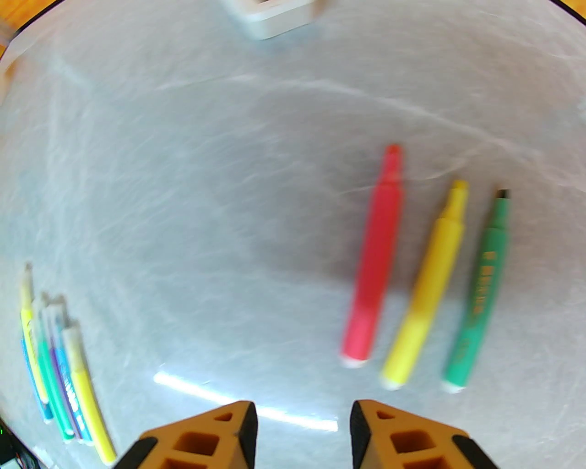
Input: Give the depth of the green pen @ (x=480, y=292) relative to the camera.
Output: 0.145 m.
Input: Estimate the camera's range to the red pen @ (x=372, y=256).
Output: 0.154 m.
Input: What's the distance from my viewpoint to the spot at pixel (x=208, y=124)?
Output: 0.176 m.
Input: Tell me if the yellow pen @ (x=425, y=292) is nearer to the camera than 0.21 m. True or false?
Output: True.
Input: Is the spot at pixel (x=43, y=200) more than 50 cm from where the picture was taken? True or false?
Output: False.
